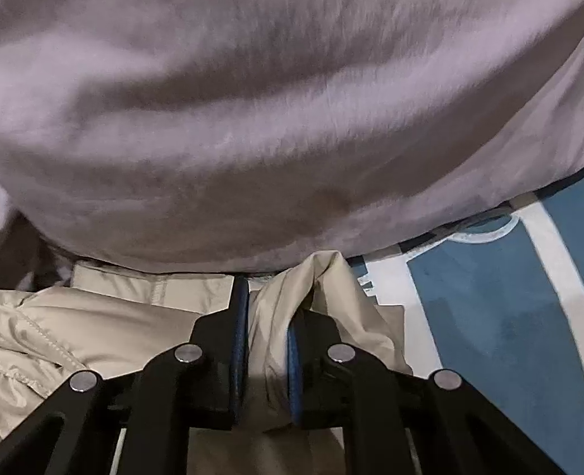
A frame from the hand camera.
How far into the scene is the spot at (x=165, y=234), counting from the camera?
Answer:
Roughly 199 mm.
depth of the spot at (x=474, y=261)
Answer:
Roughly 222 mm.
I'd like the distance from the camera to the spot at (x=395, y=56).
Answer:
Roughly 133 mm.
From the viewpoint of this shot, is the spot at (x=209, y=238) under 500 mm away? Write 1 for yes and 0 for no.
Answer:
1
From where the camera is, is the spot at (x=436, y=392) the more distant one compared to the spot at (x=189, y=250)? Write 1 for yes and 0 for no.
Answer:
0
Say the depth of the spot at (x=233, y=256).
Answer:
Roughly 226 mm.
